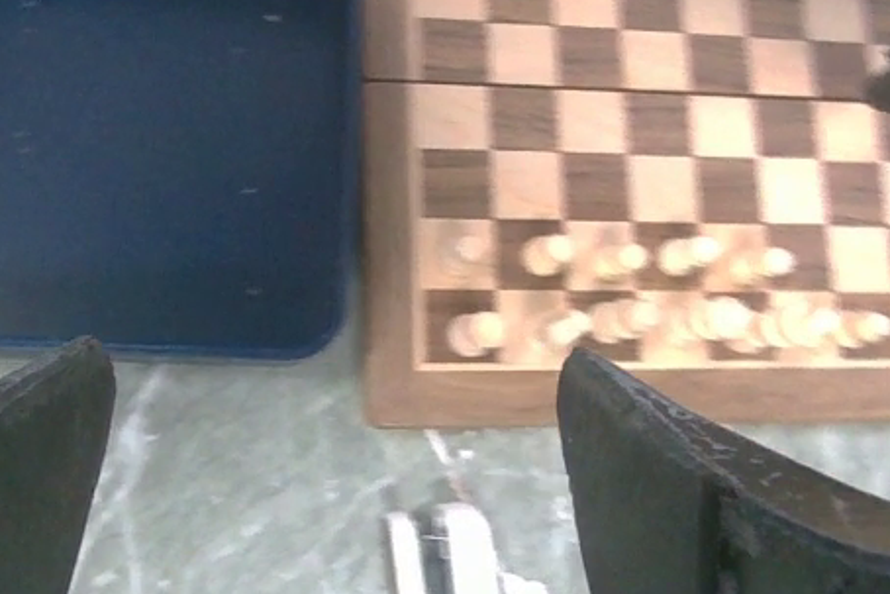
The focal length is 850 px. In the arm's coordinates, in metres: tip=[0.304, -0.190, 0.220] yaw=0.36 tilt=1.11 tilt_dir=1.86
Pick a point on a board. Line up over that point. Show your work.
Board: at (614, 104)
Spot straight below the gripper: (284, 407)
Offset right in the image ≈ 0.139 m
Offset up in the image ≈ 0.131 m
Image right, in the arm's axes = (cos(yaw), sin(yaw)) = (cos(0.36), sin(0.36)) = (0.936, 0.352)
Image up, in the arm's axes = (-sin(yaw), cos(yaw)) = (-0.352, 0.936)
Move = offset right × image right + offset up × image up = 0.139 × (0.936, 0.352) + 0.131 × (-0.352, 0.936) = (0.084, 0.172) m
New position = tip + move = (0.304, -0.190) + (0.084, 0.172) = (0.388, -0.018) m
Length of the move = √(0.084² + 0.172²) = 0.191 m
Lined up before moving (within 0.02 m)? 0.191 ≥ 0.02, so no
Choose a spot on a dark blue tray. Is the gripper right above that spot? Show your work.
Dark blue tray: at (95, 165)
Spot straight below the gripper: (284, 407)
Offset right in the image ≈ -0.083 m
Offset up in the image ≈ 0.100 m
Image right, in the arm's axes = (cos(yaw), sin(yaw)) = (cos(0.36), sin(0.36)) = (0.936, 0.352)
Image up, in the arm's axes = (-sin(yaw), cos(yaw)) = (-0.352, 0.936)
Move = offset right × image right + offset up × image up = -0.083 × (0.936, 0.352) + 0.100 × (-0.352, 0.936) = (-0.113, 0.064) m
New position = tip + move = (0.304, -0.190) + (-0.113, 0.064) = (0.191, -0.126) m
Length of the move = √((-0.113)² + 0.064²) = 0.130 m
Lined up (within 0.02 m)? 0.130 ≥ 0.02, so no
